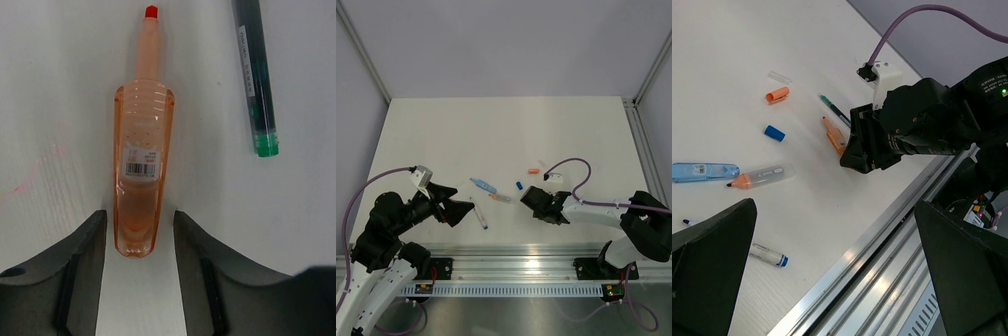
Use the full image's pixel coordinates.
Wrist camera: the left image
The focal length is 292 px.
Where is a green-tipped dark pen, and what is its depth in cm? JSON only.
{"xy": [255, 81], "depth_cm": 12.9}
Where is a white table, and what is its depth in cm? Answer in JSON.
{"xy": [14, 111], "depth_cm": 14.1}
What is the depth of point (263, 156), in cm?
13.7
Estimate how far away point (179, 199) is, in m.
0.149
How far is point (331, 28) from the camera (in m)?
0.128
